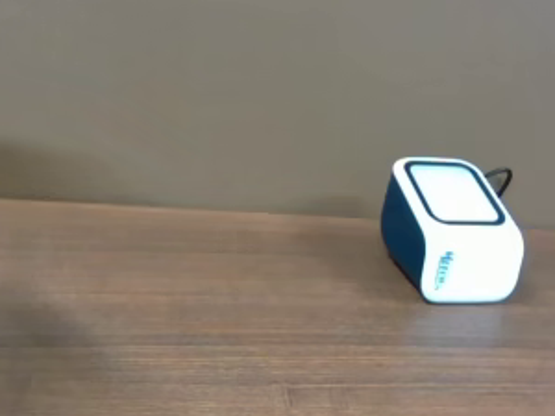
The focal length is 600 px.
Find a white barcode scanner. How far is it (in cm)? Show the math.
Position in the image: (450, 230)
Edges: (382, 230), (518, 230)
Size in the image = 518 - 382 = 136 px
Physical size ≈ 11.3 cm
Depth = focal length × physical size / size in the image = 600 × 11.3 / 136 = 49.9 cm
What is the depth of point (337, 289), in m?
0.508
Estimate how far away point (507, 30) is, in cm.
56.0
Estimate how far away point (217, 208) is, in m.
0.631
